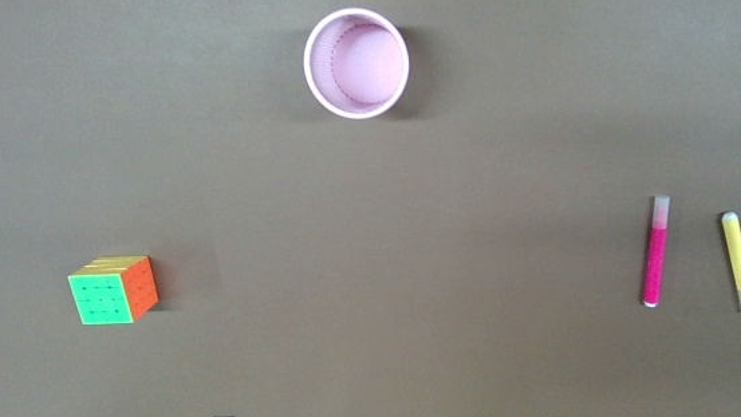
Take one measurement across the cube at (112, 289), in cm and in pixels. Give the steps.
Real size: about 7.8 cm
Edge pixels: (106, 257), (120, 322)
Size in the image = sqrt((120 - 106)^2 + (322 - 257)^2) = 66 px
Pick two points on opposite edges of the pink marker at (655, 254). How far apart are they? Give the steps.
Real size: about 13.0 cm
Edge pixels: (650, 306), (662, 195)
Size in the image = sqrt((662 - 650)^2 + (306 - 195)^2) = 112 px
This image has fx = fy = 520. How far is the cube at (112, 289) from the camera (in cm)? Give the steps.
Distance from the camera = focal length * real size / size in the image = 520 * 7.8 / 66 = 61.5 cm
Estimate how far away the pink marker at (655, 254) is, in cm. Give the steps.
Distance from the camera = focal length * real size / size in the image = 520 * 13.0 / 112 = 60.4 cm
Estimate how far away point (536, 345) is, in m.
0.639
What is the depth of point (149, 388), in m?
0.677
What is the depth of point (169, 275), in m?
0.620
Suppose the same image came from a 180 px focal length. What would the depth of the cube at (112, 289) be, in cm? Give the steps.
Distance from the camera = focal length * real size / size in the image = 180 * 7.8 / 66 = 21.3 cm
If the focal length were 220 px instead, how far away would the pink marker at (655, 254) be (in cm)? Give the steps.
Distance from the camera = focal length * real size / size in the image = 220 * 13.0 / 112 = 25.5 cm
